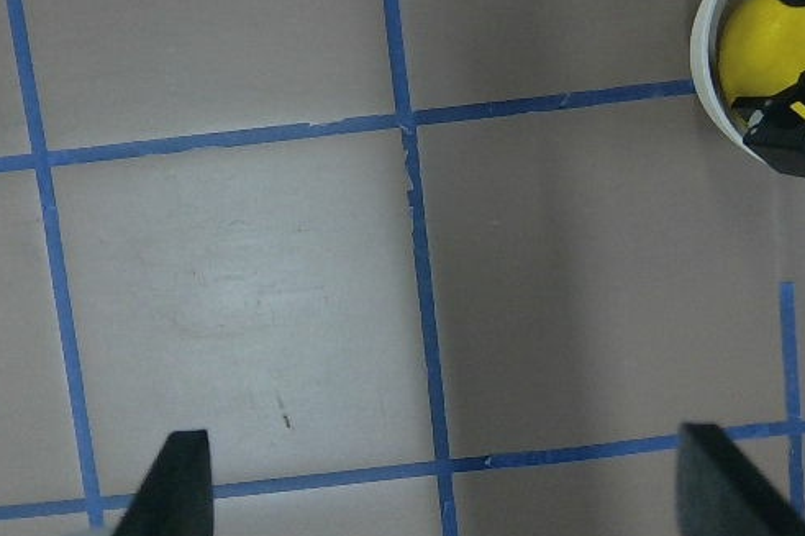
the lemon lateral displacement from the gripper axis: right 21.1cm
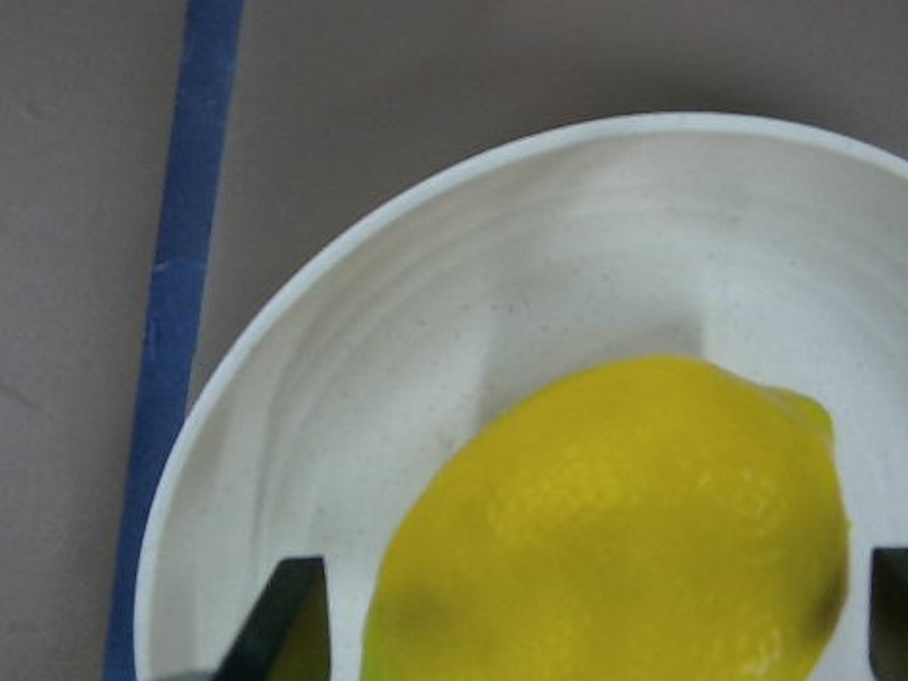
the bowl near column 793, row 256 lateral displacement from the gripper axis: right 4.3cm
